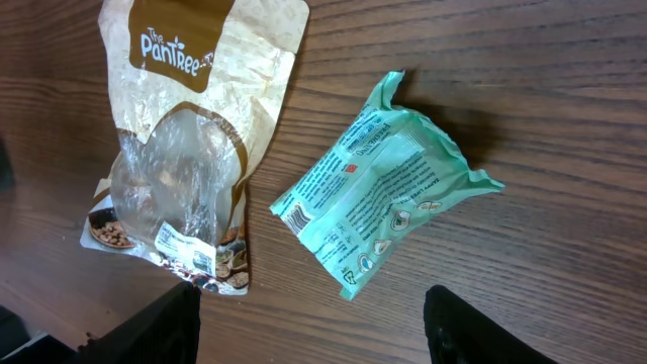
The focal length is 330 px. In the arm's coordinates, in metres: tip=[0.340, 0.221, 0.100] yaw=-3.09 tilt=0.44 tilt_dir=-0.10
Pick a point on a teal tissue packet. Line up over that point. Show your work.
Teal tissue packet: pixel (391, 176)
Going straight down, the gripper lands at: (384, 205)
Error right in the picture ≈ 0.002 m
Error up in the picture ≈ 0.014 m
Picture right, in the arm's axes = (cos(yaw), sin(yaw)) = (cos(-3.09), sin(-3.09)) = (-0.999, -0.052)
Picture up, in the arm's axes = (-sin(yaw), cos(yaw)) = (0.052, -0.999)
Move = error right * picture right + error up * picture up = 0.002 * (-0.999, -0.052) + 0.014 * (0.052, -0.999) = (-0.001, -0.014) m
Target = tip + move = (0.340, 0.221) + (-0.001, -0.014) = (0.339, 0.207) m
Length of the move = sqrt((-0.001)^2 + (-0.014)^2) = 0.014 m
Lined up to begin with (within 0.02 m)? 0.014 < 0.02, so yes
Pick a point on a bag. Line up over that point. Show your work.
Bag: pixel (200, 54)
Going straight down, the gripper lands at: (384, 205)
Error right in the picture ≈ -0.116 m
Error up in the picture ≈ 0.067 m
Picture right, in the arm's axes = (cos(yaw), sin(yaw)) = (cos(-3.09), sin(-3.09)) = (-0.999, -0.052)
Picture up, in the arm's axes = (-sin(yaw), cos(yaw)) = (0.052, -0.999)
Move = error right * picture right + error up * picture up = -0.116 * (-0.999, -0.052) + 0.067 * (0.052, -0.999) = (0.119, -0.061) m
Target = tip + move = (0.340, 0.221) + (0.119, -0.061) = (0.459, 0.160) m
Length of the move = sqrt(0.119^2 + (-0.061)^2) = 0.134 m
Lined up to begin with (within 0.02 m)? 0.134 >= 0.02, so no
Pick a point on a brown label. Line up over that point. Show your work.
Brown label: pixel (174, 25)
Going straight down, the gripper lands at: (384, 205)
Error right in the picture ≈ -0.135 m
Error up in the picture ≈ 0.083 m
Picture right, in the arm's axes = (cos(yaw), sin(yaw)) = (cos(-3.09), sin(-3.09)) = (-0.999, -0.052)
Picture up, in the arm's axes = (-sin(yaw), cos(yaw)) = (0.052, -0.999)
Move = error right * picture right + error up * picture up = -0.135 * (-0.999, -0.052) + 0.083 * (0.052, -0.999) = (0.139, -0.076) m
Target = tip + move = (0.340, 0.221) + (0.139, -0.076) = (0.479, 0.145) m
Length of the move = sqrt(0.139^2 + (-0.076)^2) = 0.158 m
Lined up to begin with (within 0.02 m)? 0.158 >= 0.02, so no
